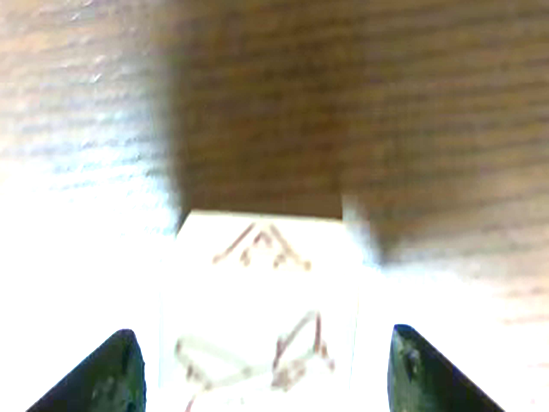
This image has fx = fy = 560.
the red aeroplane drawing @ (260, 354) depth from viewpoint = 8.5 centimetres
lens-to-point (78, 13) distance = 9.8 centimetres
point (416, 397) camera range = 8.0 centimetres
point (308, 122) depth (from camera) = 10.3 centimetres
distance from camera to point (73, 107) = 10.4 centimetres
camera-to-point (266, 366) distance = 8.5 centimetres
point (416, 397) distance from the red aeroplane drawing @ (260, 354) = 2.3 centimetres
